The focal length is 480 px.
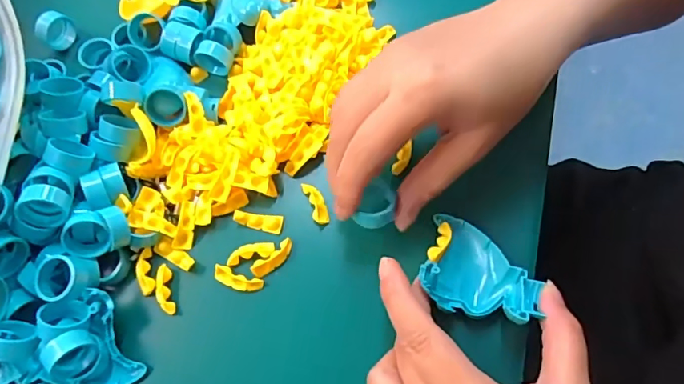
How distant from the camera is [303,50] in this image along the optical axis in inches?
12.86

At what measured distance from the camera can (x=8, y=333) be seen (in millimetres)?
256

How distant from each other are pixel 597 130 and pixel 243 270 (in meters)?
1.21

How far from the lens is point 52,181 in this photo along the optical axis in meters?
0.27

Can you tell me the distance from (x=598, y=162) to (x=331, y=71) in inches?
45.61

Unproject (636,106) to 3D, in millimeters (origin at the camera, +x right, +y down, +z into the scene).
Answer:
(727, -211, 1198)

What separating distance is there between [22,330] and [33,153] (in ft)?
0.34

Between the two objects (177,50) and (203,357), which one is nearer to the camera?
(203,357)

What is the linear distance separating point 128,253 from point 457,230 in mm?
201

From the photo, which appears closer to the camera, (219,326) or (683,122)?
(219,326)

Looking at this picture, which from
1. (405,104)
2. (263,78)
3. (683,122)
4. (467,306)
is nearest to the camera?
(405,104)

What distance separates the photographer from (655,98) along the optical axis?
1181 millimetres

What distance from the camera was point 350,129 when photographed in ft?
0.81

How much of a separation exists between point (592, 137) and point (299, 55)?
1.15m

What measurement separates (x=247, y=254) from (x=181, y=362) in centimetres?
7.2

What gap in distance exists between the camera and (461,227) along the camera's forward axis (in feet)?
0.97

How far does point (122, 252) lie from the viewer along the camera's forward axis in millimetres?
294

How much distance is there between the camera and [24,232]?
0.27 metres

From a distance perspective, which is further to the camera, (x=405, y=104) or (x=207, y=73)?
(x=207, y=73)

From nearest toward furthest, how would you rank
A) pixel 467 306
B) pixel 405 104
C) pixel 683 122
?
pixel 405 104 < pixel 467 306 < pixel 683 122

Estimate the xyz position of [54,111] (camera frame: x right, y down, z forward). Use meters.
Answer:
(-0.177, -0.049, 0.298)

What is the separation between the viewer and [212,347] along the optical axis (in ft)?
0.94

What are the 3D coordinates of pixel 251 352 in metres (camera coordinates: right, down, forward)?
(-0.054, 0.096, 0.290)
